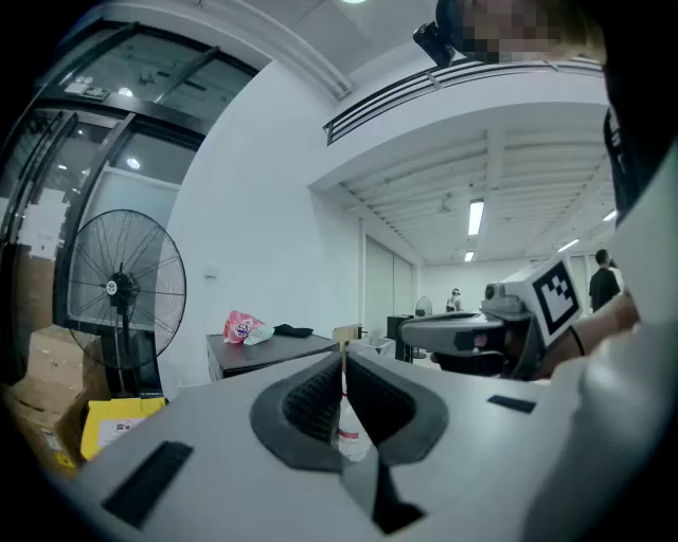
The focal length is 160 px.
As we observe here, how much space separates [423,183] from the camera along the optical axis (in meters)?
1.982

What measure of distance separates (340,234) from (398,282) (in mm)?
2732

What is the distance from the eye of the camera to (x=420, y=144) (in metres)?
1.150

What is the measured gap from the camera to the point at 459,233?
3.260m

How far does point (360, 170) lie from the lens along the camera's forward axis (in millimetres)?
1578

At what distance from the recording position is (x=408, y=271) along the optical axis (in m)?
5.072

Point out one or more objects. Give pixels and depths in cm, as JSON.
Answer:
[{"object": "washing machine", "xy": [266, 356], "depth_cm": 57.1}]

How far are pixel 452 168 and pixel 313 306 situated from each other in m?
2.454

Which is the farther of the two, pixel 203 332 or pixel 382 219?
pixel 382 219

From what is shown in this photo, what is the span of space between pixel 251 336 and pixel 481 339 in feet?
2.828

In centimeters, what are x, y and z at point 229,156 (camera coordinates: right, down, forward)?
(-102.3, -105.3, 108.7)

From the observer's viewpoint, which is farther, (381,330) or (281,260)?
(381,330)

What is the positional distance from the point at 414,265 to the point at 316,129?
466.1 centimetres

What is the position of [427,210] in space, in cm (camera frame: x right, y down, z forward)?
(158.6, -112.9, 263.0)

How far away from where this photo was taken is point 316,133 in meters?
2.005

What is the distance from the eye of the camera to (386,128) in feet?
3.861

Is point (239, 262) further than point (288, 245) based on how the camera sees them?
No

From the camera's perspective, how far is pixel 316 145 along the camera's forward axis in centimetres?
198.3
